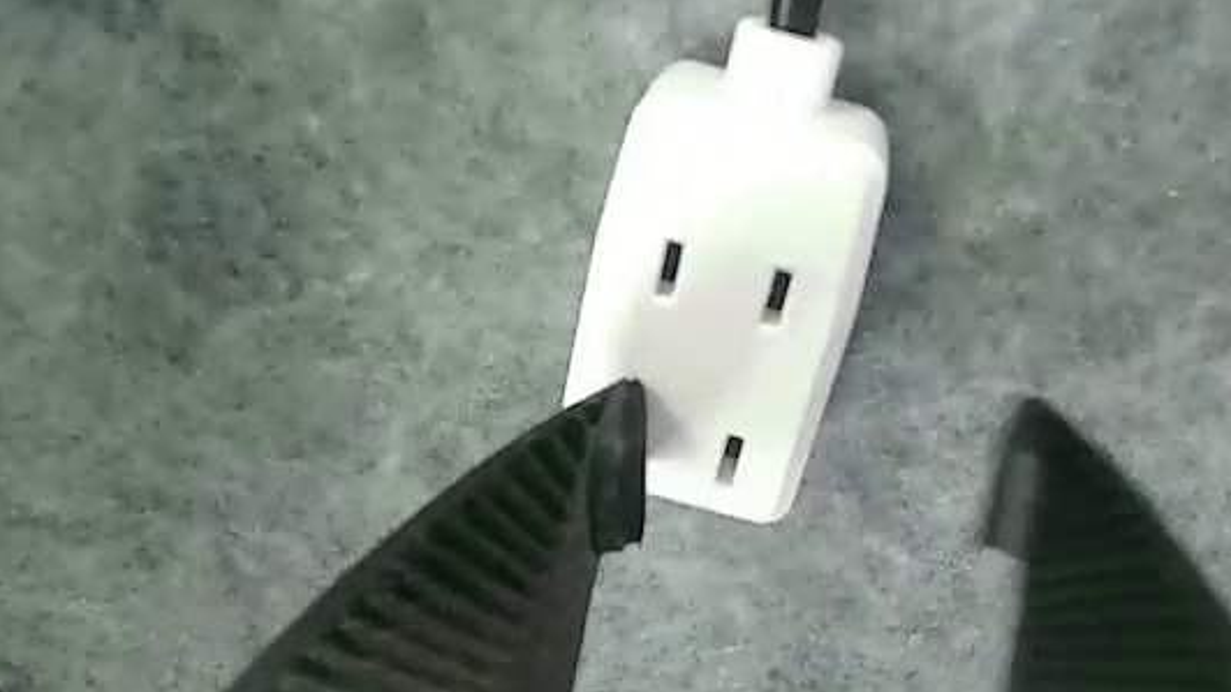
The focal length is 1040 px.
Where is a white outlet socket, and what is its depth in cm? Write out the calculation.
Position in the image: (725, 292)
Opposite edges: (597, 228), (862, 297)
Size in the image = √((862 - 597)² + (297 - 228)²) = 274 px
Real size ≈ 3.2 cm
Distance = focal length × real size / size in the image = 1040 × 3.2 / 274 = 12.1 cm
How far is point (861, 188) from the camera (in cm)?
11.4
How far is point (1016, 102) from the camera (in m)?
0.126
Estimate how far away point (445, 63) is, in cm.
12.5
